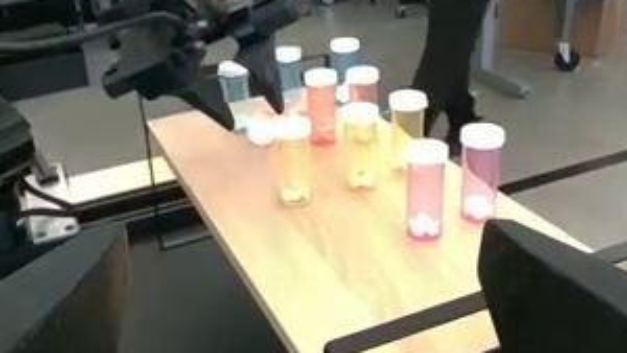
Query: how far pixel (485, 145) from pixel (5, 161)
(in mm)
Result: About 463mm.
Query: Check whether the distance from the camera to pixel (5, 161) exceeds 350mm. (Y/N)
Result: Y.
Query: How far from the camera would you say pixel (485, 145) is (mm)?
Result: About 436mm.
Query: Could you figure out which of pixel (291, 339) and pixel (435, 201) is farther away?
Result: Pixel (435, 201).
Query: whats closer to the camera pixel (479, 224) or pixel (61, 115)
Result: Pixel (479, 224).
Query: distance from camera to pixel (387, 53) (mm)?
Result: About 3807mm.
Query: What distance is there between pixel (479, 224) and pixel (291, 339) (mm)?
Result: About 160mm.
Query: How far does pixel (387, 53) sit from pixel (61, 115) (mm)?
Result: About 1805mm.
